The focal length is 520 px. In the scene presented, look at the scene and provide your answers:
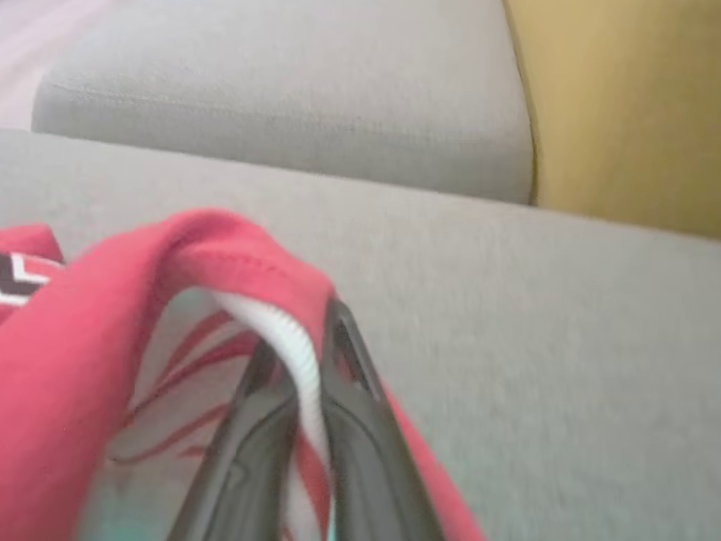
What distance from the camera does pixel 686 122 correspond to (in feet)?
1.378

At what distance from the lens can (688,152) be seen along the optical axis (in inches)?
16.96

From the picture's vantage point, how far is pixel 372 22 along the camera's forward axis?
638mm

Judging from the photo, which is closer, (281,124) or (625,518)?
(625,518)

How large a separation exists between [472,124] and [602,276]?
0.857 ft

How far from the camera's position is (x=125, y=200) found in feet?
1.061

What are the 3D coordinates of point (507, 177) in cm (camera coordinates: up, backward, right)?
(9.5, -55.0, 14.9)

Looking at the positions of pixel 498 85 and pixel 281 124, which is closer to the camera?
pixel 281 124

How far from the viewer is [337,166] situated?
0.524 metres

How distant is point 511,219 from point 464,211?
31 millimetres

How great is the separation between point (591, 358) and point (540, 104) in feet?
1.357

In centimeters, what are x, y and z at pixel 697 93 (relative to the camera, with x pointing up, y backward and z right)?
(13.1, -40.5, 24.7)

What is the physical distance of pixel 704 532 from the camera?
8.33 inches

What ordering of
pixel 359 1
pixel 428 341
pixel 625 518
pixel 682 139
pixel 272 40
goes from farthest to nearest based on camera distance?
1. pixel 359 1
2. pixel 272 40
3. pixel 682 139
4. pixel 428 341
5. pixel 625 518

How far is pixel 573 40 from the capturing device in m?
0.542

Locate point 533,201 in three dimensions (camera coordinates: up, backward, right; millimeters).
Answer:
(74, -578, 183)

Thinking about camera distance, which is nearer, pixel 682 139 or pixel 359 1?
pixel 682 139

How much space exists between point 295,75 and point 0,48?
4.270 feet

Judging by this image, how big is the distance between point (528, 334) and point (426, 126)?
0.303 m

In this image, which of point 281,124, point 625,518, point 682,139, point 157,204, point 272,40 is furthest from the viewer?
point 272,40

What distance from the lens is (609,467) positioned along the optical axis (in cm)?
22.5

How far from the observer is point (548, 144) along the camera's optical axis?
1.827ft

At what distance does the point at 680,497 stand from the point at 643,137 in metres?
0.314
